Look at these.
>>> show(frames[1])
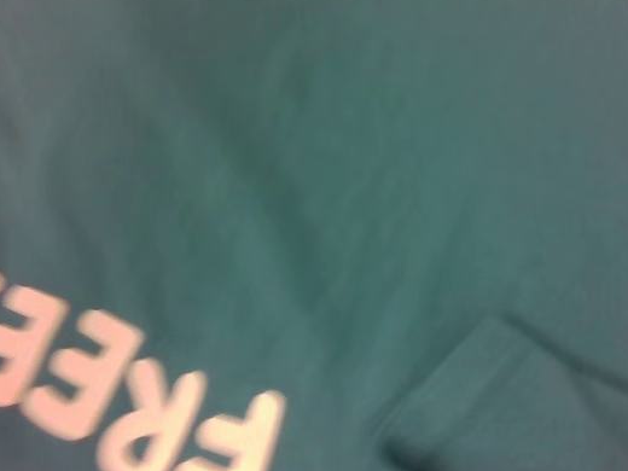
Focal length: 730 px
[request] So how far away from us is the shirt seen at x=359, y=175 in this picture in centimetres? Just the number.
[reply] 34.0
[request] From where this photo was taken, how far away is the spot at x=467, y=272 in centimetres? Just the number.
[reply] 30.8
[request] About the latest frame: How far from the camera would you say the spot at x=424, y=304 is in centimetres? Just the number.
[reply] 30.5
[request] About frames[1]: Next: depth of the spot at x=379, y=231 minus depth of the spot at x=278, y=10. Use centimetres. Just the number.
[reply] -7.1
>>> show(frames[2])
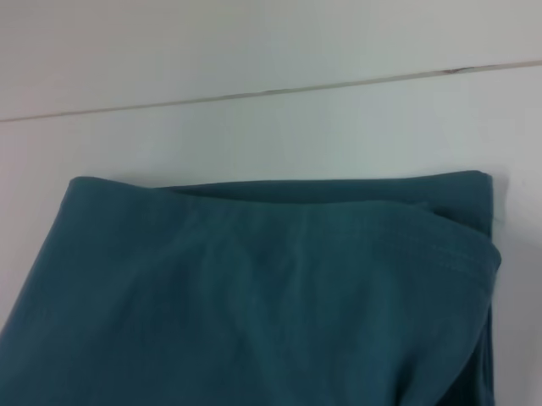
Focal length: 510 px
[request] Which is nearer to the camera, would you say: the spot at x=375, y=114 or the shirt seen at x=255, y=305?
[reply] shirt seen at x=255, y=305
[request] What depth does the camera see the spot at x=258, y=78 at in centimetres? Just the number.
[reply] 34.0
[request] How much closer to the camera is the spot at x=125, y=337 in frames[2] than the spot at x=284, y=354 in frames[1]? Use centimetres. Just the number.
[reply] 6.8
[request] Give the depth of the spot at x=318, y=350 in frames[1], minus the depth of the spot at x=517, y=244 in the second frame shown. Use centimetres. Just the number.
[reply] 7.6
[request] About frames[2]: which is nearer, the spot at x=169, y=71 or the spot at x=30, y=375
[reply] spot at x=30, y=375
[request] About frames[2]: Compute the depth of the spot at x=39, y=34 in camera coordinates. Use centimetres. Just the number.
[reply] 46.9
